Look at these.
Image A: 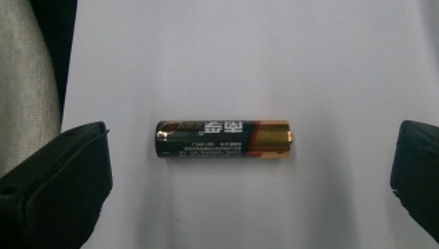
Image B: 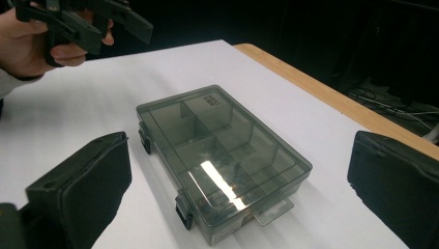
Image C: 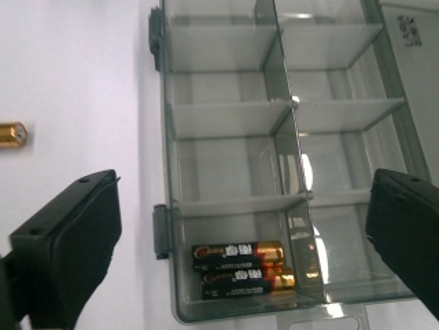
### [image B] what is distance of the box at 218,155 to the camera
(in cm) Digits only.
25.1

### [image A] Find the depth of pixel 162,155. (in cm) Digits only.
11.0

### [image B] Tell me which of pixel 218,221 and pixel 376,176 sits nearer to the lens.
pixel 376,176

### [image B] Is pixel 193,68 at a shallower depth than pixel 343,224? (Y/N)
N

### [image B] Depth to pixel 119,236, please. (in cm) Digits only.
21.7

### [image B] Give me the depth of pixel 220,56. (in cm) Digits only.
55.8

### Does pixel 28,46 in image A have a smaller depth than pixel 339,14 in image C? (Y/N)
Y

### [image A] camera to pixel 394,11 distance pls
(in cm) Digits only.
12.8

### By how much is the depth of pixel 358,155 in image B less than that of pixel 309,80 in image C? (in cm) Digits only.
12.3

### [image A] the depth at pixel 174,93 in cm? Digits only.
12.6

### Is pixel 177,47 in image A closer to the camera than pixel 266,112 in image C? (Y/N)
Y

